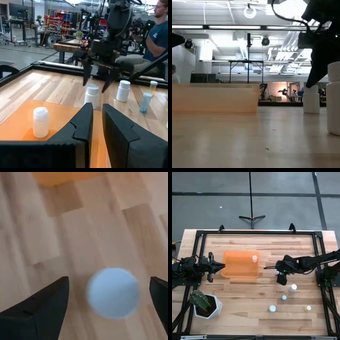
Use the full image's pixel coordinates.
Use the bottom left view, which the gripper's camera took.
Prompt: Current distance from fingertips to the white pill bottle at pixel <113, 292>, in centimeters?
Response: That's about 0.8 cm.

